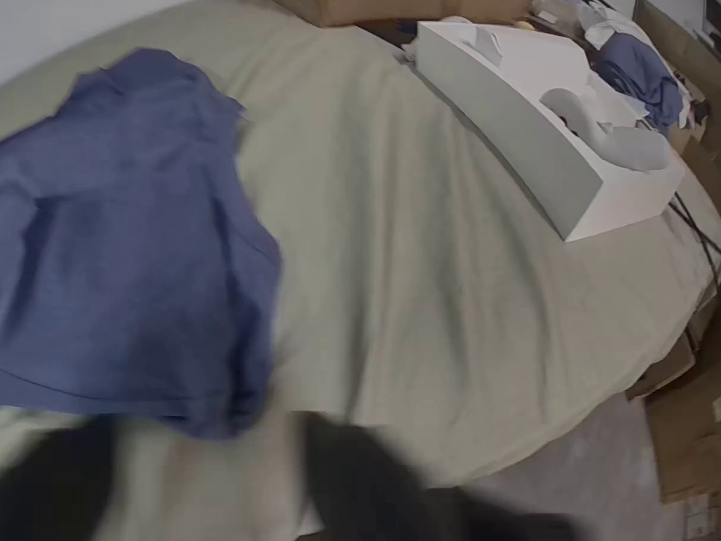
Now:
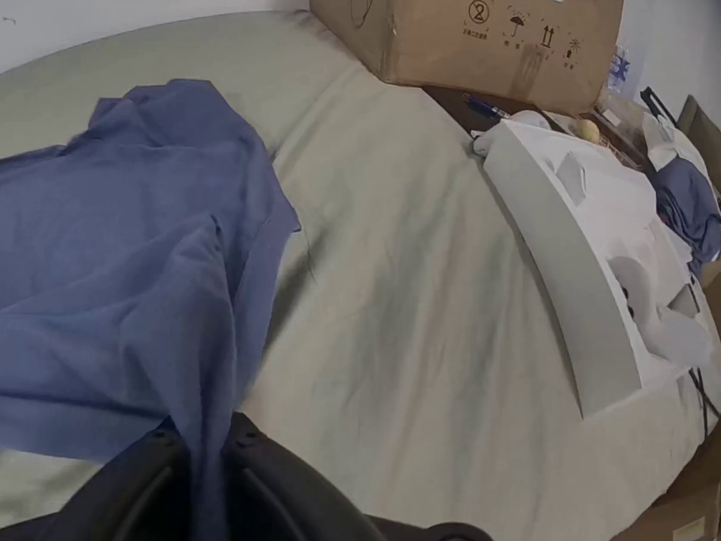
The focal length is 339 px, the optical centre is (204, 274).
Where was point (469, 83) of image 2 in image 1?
[399, 12]
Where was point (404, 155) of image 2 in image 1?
[341, 72]
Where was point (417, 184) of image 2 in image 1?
[355, 89]
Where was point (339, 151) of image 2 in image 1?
[282, 80]
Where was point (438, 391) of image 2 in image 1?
[404, 224]
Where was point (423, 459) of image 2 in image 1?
[406, 278]
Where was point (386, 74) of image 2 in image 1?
[321, 21]
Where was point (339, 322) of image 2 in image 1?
[301, 190]
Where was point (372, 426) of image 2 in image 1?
[349, 257]
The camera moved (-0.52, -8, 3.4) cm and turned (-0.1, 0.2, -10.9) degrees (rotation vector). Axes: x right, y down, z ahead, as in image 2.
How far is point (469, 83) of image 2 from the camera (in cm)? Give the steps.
Match in image 1: (399, 12)
Lens distortion: too large to triangulate
Estimated depth ≈ 38.2 cm
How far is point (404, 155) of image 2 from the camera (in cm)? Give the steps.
Match in image 1: (341, 72)
Lens distortion: too large to triangulate
Estimated depth ≈ 30.0 cm
